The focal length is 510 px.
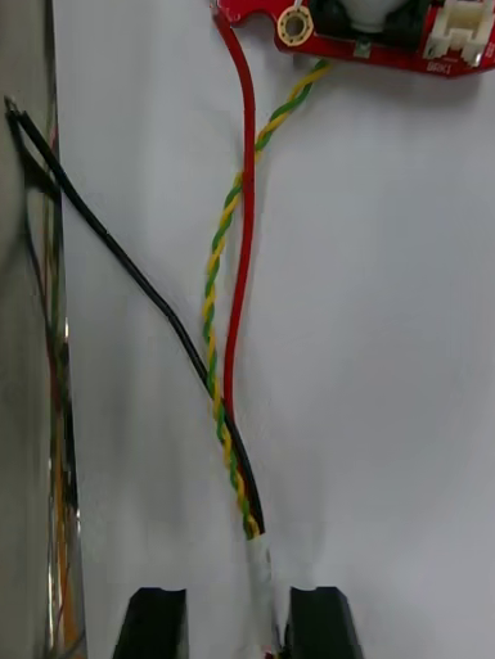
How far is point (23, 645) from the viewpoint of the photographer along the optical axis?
107mm

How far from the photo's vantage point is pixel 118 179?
0.101 meters

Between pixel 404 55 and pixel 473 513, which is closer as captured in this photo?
pixel 404 55

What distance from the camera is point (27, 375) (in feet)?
0.323

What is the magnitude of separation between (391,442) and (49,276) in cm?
7.8

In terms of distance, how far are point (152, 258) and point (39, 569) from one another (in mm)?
73

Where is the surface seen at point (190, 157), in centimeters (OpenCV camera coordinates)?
(-1.1, -3.3, 9.9)

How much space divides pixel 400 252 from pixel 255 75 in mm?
43

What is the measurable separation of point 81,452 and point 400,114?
0.096m

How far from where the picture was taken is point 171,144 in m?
0.099

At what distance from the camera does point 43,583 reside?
110 mm

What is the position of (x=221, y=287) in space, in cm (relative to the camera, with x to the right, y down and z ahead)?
(-0.5, -0.8, 10.3)

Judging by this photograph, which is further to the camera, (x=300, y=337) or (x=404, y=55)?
(x=300, y=337)

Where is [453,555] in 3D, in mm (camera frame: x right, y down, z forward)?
(46, 50, 110)

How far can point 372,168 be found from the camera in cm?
9.6

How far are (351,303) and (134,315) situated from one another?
44 millimetres

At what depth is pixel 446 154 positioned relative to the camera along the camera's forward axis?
95 millimetres

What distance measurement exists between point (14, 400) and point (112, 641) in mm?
72

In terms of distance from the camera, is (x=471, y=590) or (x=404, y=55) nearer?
(x=404, y=55)

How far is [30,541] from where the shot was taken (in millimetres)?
105

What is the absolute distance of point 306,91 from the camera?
0.095 meters
